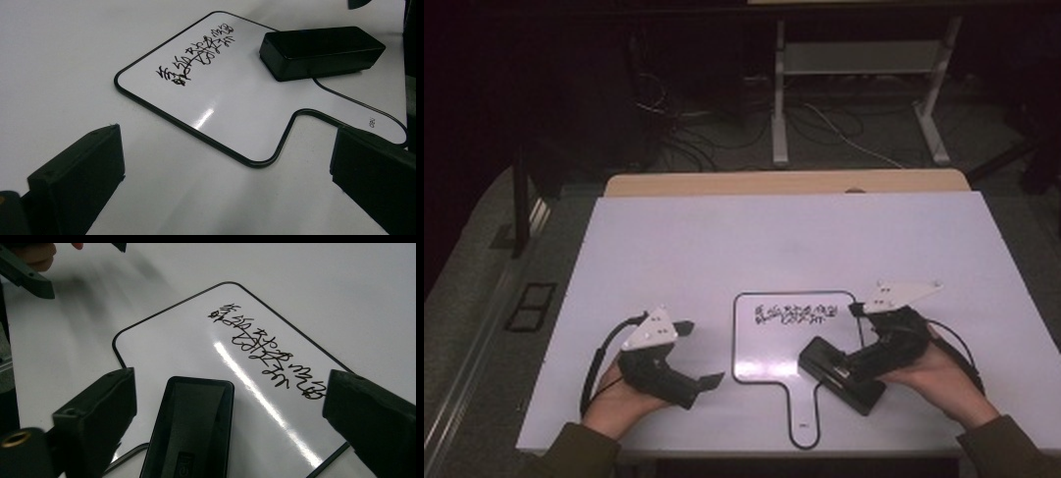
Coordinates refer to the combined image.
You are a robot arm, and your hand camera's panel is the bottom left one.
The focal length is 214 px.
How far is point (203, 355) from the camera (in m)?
0.201
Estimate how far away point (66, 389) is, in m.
0.195
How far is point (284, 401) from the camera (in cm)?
17.1
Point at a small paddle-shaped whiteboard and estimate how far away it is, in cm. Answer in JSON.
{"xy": [196, 340], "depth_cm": 21.3}
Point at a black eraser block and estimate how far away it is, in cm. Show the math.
Location: (194, 429)
Edge pixels: (154, 426), (230, 433)
Apparent span = sqrt((230 - 154)**2 + (433 - 426)**2) = 76 px
True span ~ 4.9 cm
Depth = focal length * true span / apparent span = 214 * 4.9 / 76 = 13.8 cm
